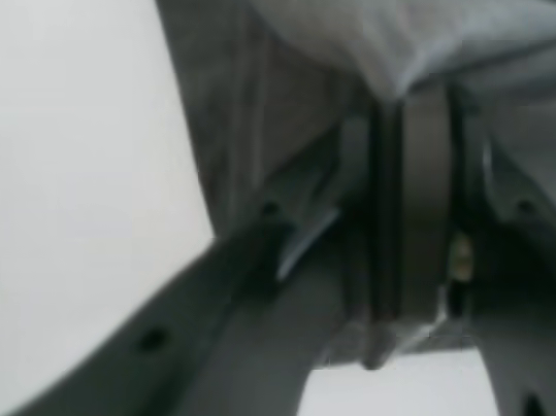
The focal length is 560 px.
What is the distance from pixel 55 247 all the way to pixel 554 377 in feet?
0.421

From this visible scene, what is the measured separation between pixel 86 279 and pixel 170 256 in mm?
22

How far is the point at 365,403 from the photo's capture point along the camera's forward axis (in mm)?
163

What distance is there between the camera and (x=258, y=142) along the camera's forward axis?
0.140 meters

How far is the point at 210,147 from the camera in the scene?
14.6 cm

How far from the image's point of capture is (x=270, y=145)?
0.459 feet

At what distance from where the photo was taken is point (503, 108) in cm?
13.3

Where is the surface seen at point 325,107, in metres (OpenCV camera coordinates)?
(0.012, -0.025, 0.137)

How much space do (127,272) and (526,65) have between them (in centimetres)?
11.6

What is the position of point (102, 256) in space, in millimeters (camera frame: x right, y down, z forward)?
(-43, 12, 158)

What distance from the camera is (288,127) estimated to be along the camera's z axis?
13.8 centimetres

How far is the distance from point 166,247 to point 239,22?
0.199ft

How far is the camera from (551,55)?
0.131 meters

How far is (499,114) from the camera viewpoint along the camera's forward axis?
0.438ft

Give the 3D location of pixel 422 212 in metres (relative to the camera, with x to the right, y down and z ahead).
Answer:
(0.024, 0.001, 0.090)

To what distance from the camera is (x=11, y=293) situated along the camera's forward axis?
0.163m
